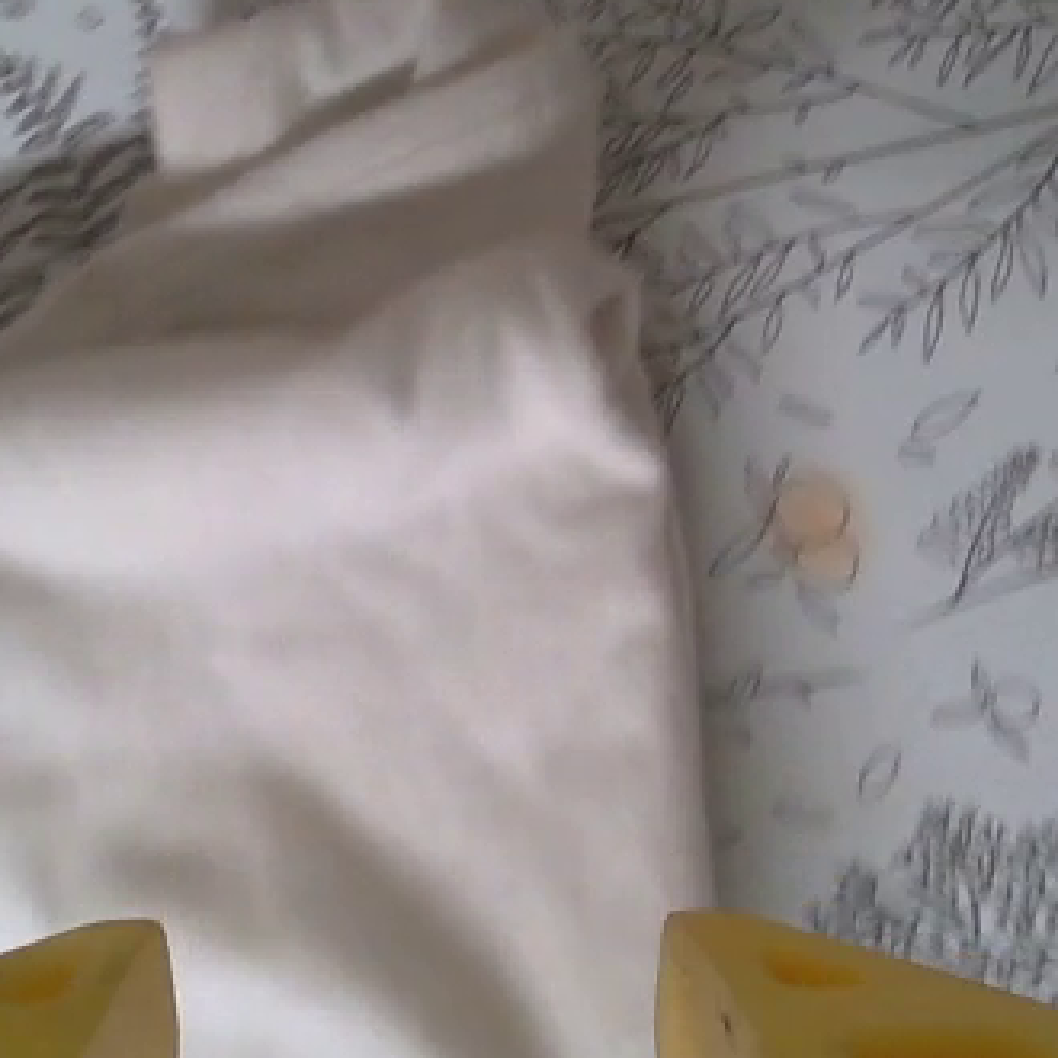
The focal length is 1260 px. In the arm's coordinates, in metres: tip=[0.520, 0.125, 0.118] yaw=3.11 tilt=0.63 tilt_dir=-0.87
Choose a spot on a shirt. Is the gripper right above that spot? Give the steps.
Shirt: at (171, 597)
Spot straight below the gripper: (656, 784)
Offset right in the image ≈ -0.064 m
Offset up in the image ≈ 0.023 m
Image right, in the arm's axes = (cos(yaw), sin(yaw)) = (cos(3.11), sin(3.11)) = (-1.000, 0.032)
Image up, in the arm's axes = (-sin(yaw), cos(yaw)) = (-0.032, -1.000)
Move = offset right × image right + offset up × image up = -0.064 × (-1.000, 0.032) + 0.023 × (-0.032, -1.000) = (0.063, -0.025) m
Goal = tip + move = (0.520, 0.125) + (0.063, -0.025) = (0.583, 0.100) m
Length of the move = √(0.063² + (-0.025)²) = 0.068 m
Lined up (within 0.02 m)? 0.068 ≥ 0.02, so no
